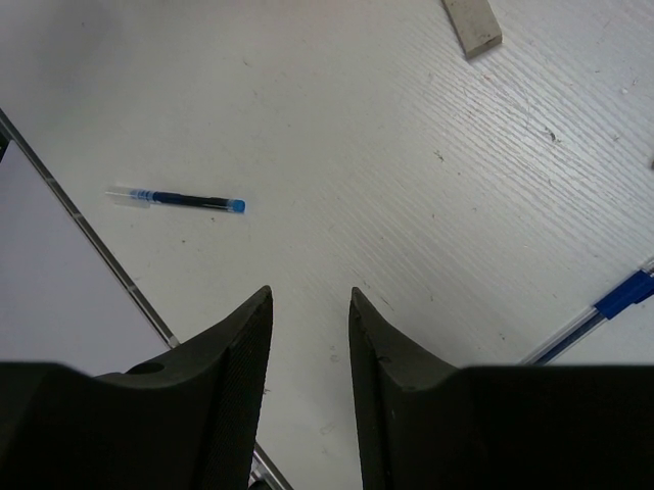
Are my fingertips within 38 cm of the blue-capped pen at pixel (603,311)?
yes
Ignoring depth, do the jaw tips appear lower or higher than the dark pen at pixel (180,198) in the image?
In the image, the jaw tips appear lower than the dark pen at pixel (180,198).
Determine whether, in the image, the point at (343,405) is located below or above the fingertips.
In the image, the point at (343,405) is below the fingertips.
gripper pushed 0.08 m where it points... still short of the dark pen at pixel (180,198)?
yes
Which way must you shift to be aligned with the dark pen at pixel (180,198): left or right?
From what I can see, left.
